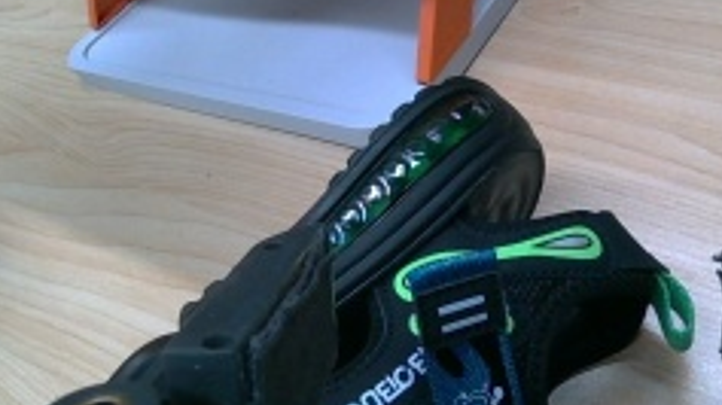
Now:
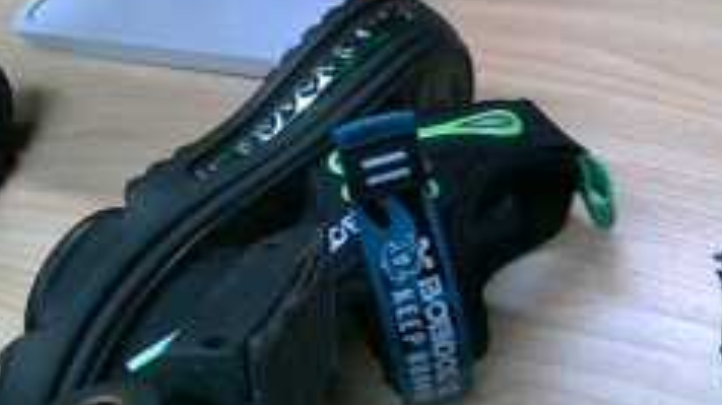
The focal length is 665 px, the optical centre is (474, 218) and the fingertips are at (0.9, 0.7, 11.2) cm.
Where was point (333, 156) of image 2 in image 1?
[400, 278]
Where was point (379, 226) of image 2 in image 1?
[451, 375]
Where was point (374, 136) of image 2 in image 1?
[452, 279]
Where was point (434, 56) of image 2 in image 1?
[507, 159]
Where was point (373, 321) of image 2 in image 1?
out of view
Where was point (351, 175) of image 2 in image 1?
[425, 319]
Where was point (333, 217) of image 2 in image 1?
[399, 355]
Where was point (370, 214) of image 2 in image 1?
[442, 362]
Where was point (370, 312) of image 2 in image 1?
out of view
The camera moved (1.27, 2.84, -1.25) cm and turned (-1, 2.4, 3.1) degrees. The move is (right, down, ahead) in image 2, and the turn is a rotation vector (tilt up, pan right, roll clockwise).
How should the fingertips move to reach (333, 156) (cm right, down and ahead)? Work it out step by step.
In image 1: (400, 278)
Lens distortion: small
Corrected for the turn = (400, 278) rotated by (1, -2.4, -3.1) degrees = (375, 271)
Disparity in y = 271 − 156 = 115 px
Pixels from centre = 271 − 218 = 53 px
Depth = (focal length × move down − pixels from centre × move ahead) / disparity = (665 × 2.84 − 53 × (-1.25)) / 115 = (1888.6 − (-66.25)) / 115 = 1954.85 / 115 = 17.0 cm
Right of the camera = (x − centre x) × depth / focal length = (333 − 474) × 17.0 / 665 = -3.6 cm
Down from the camera = (y − centre y) × depth / focal length = (156 − 218) × 17.0 / 665 = -1.6 cm
From the fingertips = (right, down, depth) − fingertips = (-3.6, -1.6, 17.0) − (0.9, 0.7, 11.2) = (-4.5, -2.3, 5.8) cm
If I closed now, would that point be between the fingertips? no
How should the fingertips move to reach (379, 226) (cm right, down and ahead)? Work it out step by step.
In image 1: (451, 375)
Lens distortion: small
Corrected for the turn = (451, 375) rotated by (1, -2.4, -3.1) degrees = (431, 365)
Disparity in y = 365 − 226 = 139 px
Pixels from centre = 365 − 218 = 147 px
Depth = (focal length × move down − pixels from centre × move ahead) / disparity = (665 × 2.84 − 147 × (-1.25)) / 139 = (1888.6 − (-183.75)) / 139 = 2072.35 / 139 = 14.9 cm
Right of the camera = (x − centre x) × depth / focal length = (379 − 474) × 14.9 / 665 = -2.1 cm
Down from the camera = (y − centre y) × depth / focal length = (226 − 218) × 14.9 / 665 = 0.2 cm
From the fingertips = (right, down, depth) − fingertips = (-2.1, 0.2, 14.9) − (0.9, 0.7, 11.2) = (-3.0, -0.5, 3.7) cm
If I closed now, would that point be between the fingertips? no
